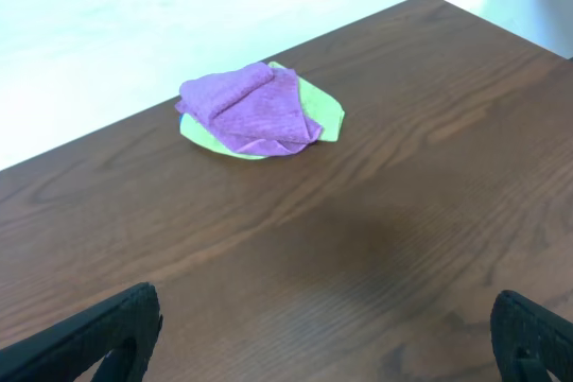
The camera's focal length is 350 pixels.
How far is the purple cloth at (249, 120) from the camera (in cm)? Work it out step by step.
True size: about 12.2 cm
Edges: (236, 71), (258, 154)
Apparent size = sqrt((258 - 236)^2 + (154 - 71)^2) = 86 px
Distance from the camera = focal length * true size / apparent size = 350 * 12.2 / 86 = 49.7 cm
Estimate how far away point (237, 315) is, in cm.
35.0
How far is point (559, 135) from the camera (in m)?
0.433
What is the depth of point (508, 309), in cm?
8.7
